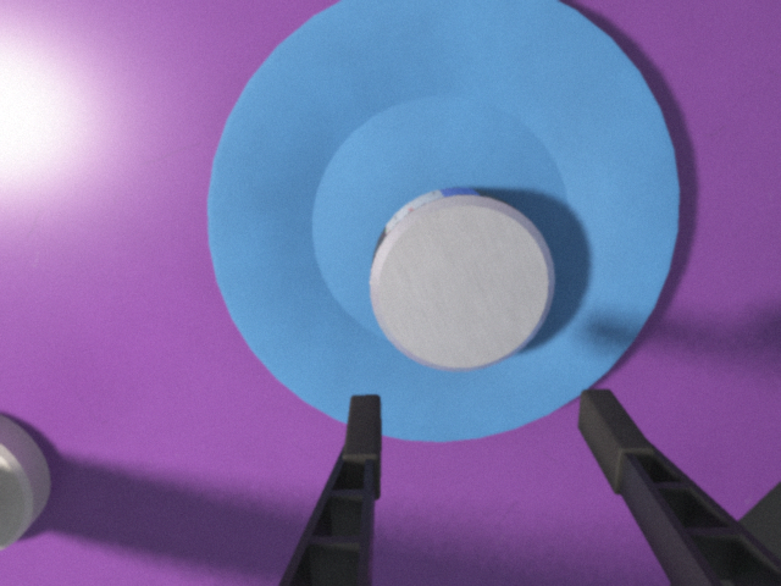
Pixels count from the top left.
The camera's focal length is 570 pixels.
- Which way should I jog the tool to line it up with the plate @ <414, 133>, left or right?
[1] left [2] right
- [1] left
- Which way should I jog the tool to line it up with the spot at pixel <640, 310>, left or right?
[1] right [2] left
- [1] right
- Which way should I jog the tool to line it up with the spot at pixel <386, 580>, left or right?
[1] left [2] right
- [1] left
